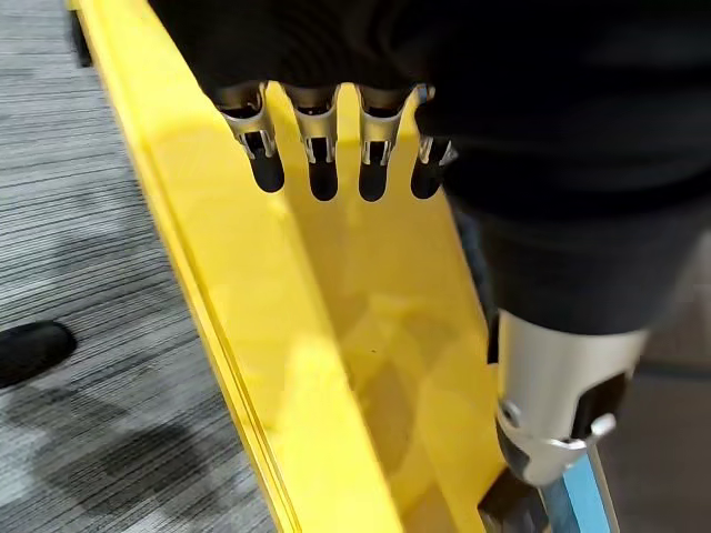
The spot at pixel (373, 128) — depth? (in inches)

about 5.1 in

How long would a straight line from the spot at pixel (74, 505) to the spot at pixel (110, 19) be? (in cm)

about 60.1 cm

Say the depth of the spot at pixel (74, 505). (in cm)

about 43.7 cm

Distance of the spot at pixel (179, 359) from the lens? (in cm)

about 54.0 cm

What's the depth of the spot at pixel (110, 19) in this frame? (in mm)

about 356 mm

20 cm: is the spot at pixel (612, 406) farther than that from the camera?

nope

